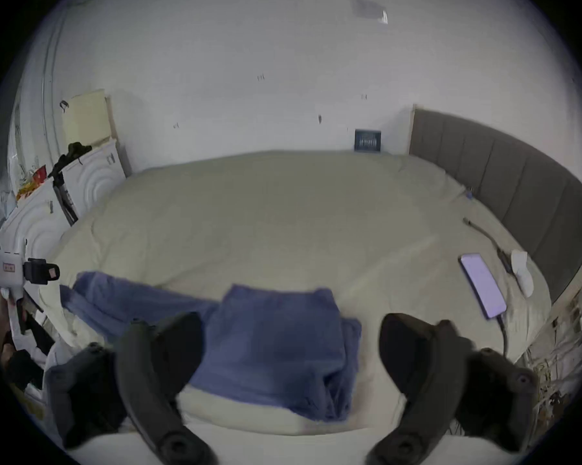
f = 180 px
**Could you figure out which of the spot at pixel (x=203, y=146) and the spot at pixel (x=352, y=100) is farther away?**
spot at pixel (x=203, y=146)

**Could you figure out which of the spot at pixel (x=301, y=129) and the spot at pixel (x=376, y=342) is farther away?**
spot at pixel (x=301, y=129)

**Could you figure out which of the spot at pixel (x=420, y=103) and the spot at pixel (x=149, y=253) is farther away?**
spot at pixel (x=420, y=103)

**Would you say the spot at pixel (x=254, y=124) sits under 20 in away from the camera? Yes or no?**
no

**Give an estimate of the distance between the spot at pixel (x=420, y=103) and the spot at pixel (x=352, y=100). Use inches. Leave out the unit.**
18.8

